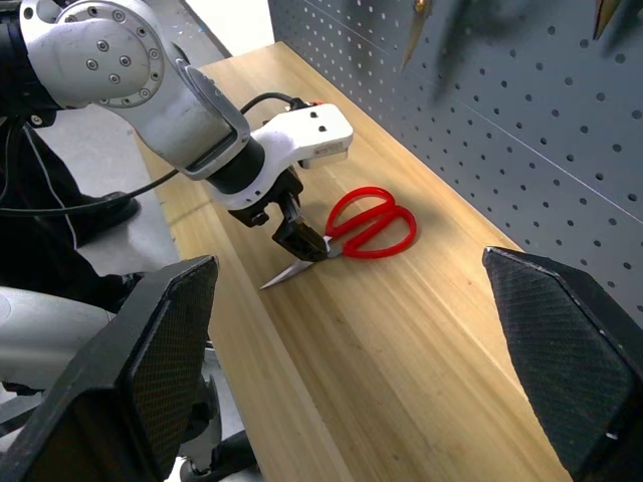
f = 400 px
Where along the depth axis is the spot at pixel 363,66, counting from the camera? 49.3 cm
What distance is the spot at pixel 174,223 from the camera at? 44.4 cm
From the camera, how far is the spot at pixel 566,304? 7.1 cm
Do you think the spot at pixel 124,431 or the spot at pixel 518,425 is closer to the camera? The spot at pixel 124,431
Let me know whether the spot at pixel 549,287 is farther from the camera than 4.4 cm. Yep
